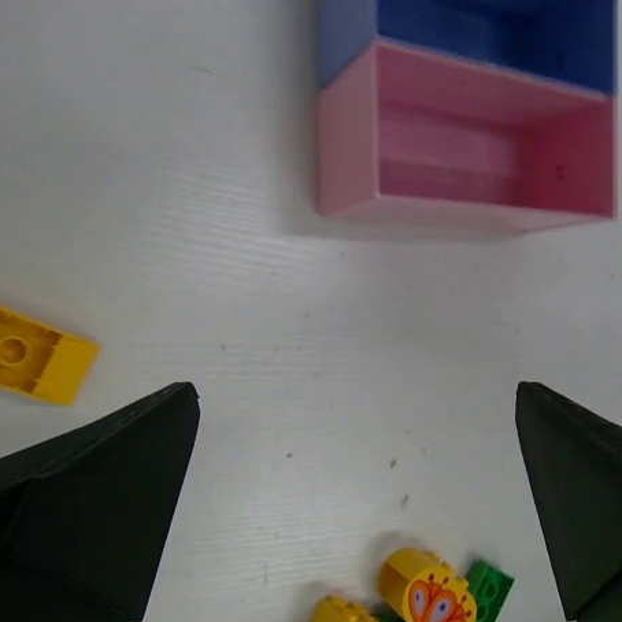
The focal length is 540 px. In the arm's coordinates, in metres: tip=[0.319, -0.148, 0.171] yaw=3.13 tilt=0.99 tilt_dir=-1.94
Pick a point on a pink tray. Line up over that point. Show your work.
Pink tray: pixel (432, 137)
Spot straight below the gripper: (225, 368)
Gap right in the image ~ 0.130 m
Gap up in the image ~ 0.145 m
Image right, in the arm's axes = (cos(yaw), sin(yaw)) = (cos(3.13), sin(3.13)) = (-1.000, 0.012)
Image up, in the arm's axes = (-sin(yaw), cos(yaw)) = (-0.012, -1.000)
Move = gap right * image right + gap up * image up = 0.130 * (-1.000, 0.012) + 0.145 * (-0.012, -1.000) = (-0.132, -0.143) m
Goal = tip + move = (0.319, -0.148) + (-0.132, -0.143) = (0.187, -0.291) m
Distance to move = sqrt((-0.132)**2 + (-0.143)**2) = 0.195 m
Lined up before moving (within 0.02 m)? 0.195 >= 0.02, so no
